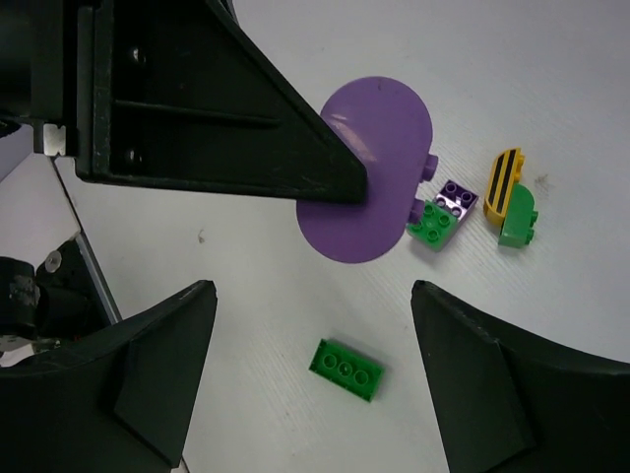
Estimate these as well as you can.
**For my lab report, what is the width of the green brick at <336, 364>? Reply in plain English.**
Looks like 3.3 centimeters.

**For my lab report, what is the width of the printed purple brick at <454, 199>? Reply in plain English.**
Looks like 3.2 centimeters.

**Please determine how far apart the purple rounded brick at <379, 117> and the green brick at <336, 364> are. Reply in plain English.**
Looks like 27.1 centimeters.

